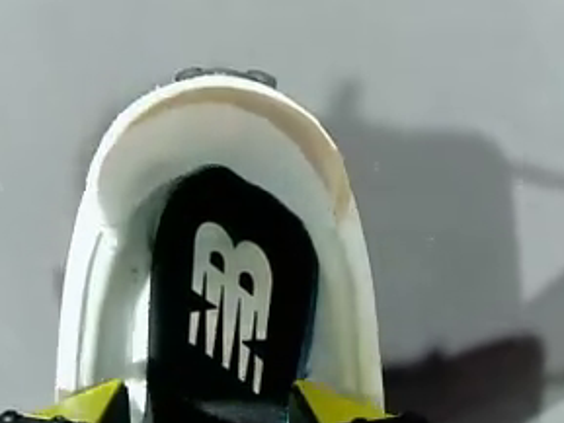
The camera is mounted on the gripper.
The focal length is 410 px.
Query: Estimate the real-world distance between pixel [557, 197] and pixel [408, 314]. (in cm)
Result: 12.0
Query: I need to know: is pixel [557, 197] over 30 cm from the camera? Write 1 for yes and 0 for no.
Result: 0
Query: Distance between pixel [559, 369] and pixel [424, 392] please
(in cm)
Result: 10.7
